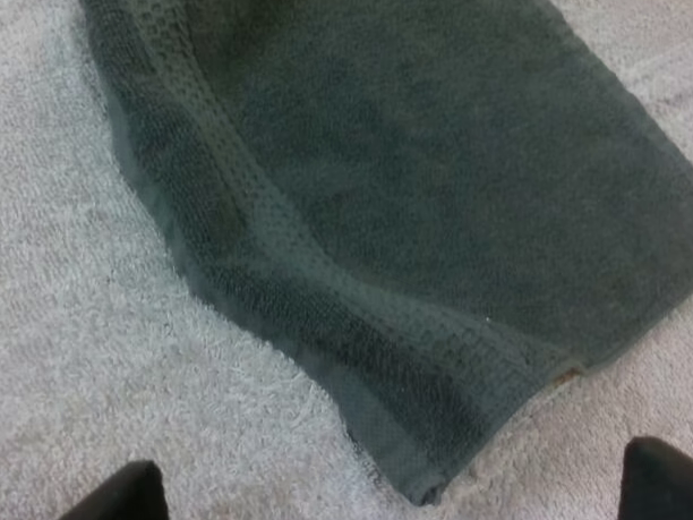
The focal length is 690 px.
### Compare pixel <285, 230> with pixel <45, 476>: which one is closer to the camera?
pixel <45, 476>

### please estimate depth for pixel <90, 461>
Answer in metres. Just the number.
0.251

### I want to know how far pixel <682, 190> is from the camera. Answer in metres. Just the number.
0.365

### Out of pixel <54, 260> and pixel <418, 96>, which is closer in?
pixel <54, 260>

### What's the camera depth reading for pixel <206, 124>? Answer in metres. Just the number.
0.303

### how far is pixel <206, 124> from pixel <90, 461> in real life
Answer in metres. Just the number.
0.145

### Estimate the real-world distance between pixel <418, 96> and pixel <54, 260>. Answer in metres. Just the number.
0.184

